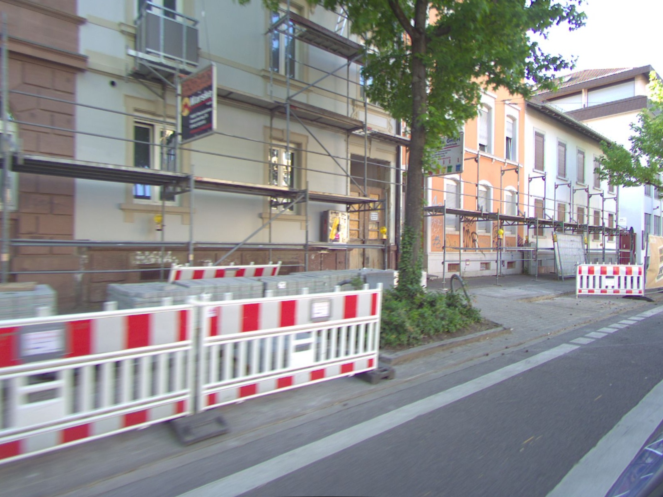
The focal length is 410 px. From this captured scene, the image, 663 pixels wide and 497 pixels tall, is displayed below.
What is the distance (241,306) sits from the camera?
21.3 feet

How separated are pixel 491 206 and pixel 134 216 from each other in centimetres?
1428

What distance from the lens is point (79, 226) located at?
776cm

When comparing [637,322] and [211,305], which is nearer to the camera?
[211,305]

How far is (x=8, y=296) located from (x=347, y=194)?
8675mm

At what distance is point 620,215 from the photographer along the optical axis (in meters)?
28.7

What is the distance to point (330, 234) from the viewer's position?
11.2 metres

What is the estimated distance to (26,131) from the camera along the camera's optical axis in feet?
23.5

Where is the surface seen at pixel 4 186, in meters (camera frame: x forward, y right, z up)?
(6.72, -5.39, 0.99)

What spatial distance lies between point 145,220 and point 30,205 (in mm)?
1967

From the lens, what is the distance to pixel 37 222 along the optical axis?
7.29 metres

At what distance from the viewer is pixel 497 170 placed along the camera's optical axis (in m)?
17.7

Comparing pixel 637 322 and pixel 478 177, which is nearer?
pixel 637 322

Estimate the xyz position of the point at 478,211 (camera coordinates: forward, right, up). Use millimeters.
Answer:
(14436, 5135, 1265)

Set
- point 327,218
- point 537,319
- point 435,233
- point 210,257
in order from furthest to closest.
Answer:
point 435,233 → point 327,218 → point 210,257 → point 537,319

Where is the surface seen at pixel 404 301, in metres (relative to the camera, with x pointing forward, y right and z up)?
(6.73, 1.19, -0.82)

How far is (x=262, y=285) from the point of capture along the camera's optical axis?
22.1 ft

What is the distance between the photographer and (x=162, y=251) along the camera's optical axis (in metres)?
8.33

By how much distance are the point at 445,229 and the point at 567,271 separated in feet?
20.0

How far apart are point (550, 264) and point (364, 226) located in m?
13.1

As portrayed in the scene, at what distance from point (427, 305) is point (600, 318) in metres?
4.85

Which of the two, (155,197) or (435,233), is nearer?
(155,197)

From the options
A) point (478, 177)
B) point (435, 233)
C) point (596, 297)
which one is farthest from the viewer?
point (478, 177)
